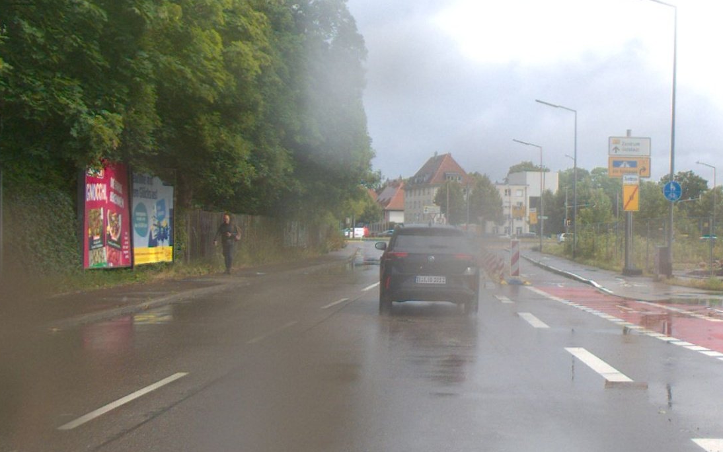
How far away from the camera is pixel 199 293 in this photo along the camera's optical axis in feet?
81.8

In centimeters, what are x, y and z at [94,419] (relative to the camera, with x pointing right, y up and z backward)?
(-204, -143, -851)

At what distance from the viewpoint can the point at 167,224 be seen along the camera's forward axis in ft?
106

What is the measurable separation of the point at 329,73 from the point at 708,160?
1773 cm

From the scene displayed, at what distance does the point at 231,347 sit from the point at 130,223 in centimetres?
1605

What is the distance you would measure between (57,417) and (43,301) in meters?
12.6

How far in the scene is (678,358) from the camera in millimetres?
32506

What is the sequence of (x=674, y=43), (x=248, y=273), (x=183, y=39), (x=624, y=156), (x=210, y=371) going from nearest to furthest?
1. (x=210, y=371)
2. (x=183, y=39)
3. (x=674, y=43)
4. (x=248, y=273)
5. (x=624, y=156)

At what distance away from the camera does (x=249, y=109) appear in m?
29.2

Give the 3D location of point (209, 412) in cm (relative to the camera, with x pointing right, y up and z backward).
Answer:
(-121, -143, -875)

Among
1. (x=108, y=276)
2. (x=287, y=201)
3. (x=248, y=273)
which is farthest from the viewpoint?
(x=287, y=201)

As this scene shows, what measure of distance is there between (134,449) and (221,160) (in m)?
21.7

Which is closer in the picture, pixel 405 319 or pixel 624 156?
pixel 405 319

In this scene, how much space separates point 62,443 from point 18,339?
7.92m

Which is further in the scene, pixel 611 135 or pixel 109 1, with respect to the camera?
pixel 611 135

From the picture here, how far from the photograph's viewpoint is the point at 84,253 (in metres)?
25.5

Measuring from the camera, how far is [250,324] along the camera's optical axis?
16.8m

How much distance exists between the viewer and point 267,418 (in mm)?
8435

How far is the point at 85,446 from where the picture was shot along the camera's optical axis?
752 centimetres

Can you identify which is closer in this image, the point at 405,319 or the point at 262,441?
the point at 262,441

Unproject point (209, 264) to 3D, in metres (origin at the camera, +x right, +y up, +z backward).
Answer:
(-4.80, -1.17, -34.69)

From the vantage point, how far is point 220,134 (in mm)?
28523

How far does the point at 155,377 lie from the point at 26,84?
25.0 ft
